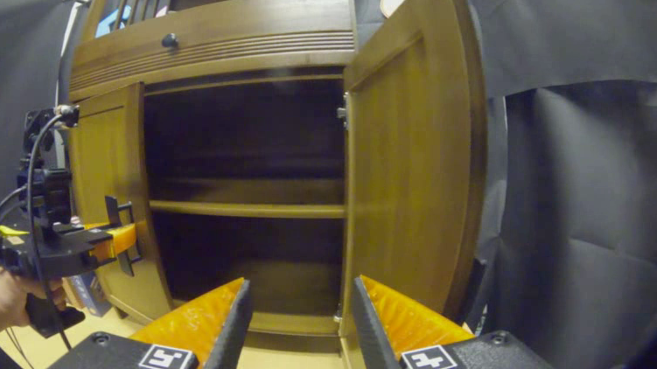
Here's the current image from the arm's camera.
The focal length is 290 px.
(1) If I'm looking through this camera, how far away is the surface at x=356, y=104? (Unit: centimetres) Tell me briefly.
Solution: The surface at x=356, y=104 appears at a camera distance of 30.7 cm.
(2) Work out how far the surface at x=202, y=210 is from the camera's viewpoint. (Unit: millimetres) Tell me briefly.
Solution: The surface at x=202, y=210 appears at a camera distance of 406 mm.
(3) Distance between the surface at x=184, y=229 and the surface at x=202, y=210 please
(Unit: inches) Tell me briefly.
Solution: The real-world distance between the surface at x=184, y=229 and the surface at x=202, y=210 is approximately 16.4 in.
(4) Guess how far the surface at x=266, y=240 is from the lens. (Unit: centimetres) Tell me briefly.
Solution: Along the camera's viewing axis, the surface at x=266, y=240 is 75.5 cm out.
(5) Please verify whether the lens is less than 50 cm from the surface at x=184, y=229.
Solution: no
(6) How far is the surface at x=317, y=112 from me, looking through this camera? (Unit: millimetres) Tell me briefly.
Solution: The surface at x=317, y=112 has a depth from the camera of 670 mm.
